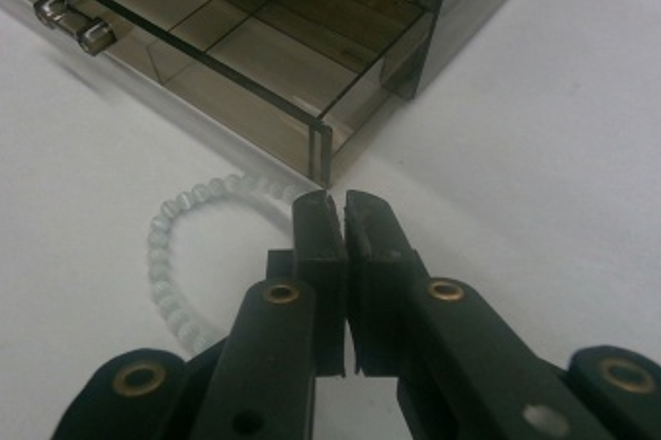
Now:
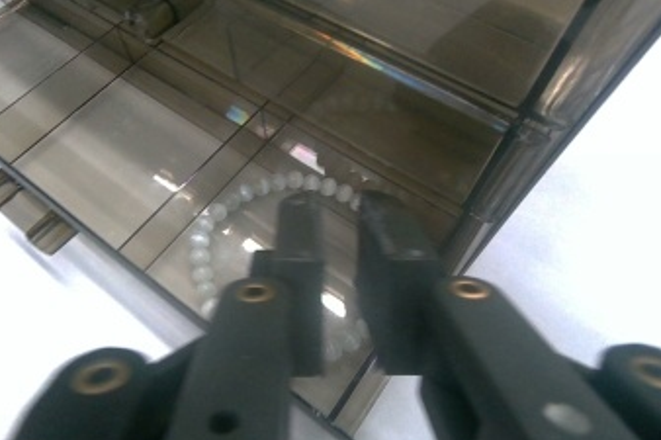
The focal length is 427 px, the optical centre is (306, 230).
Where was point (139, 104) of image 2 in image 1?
out of view
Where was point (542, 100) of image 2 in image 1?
out of view
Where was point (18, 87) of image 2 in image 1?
out of view
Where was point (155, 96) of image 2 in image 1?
out of view
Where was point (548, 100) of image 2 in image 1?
out of view
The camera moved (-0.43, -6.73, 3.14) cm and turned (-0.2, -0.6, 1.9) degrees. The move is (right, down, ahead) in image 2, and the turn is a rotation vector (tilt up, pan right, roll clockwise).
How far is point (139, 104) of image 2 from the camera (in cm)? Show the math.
Same point in image 1: out of view, so can't triangulate
Depth ≈ 16.7 cm
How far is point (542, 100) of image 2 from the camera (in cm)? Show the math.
Same point in image 1: out of view, so can't triangulate
Depth ≈ 6.6 cm
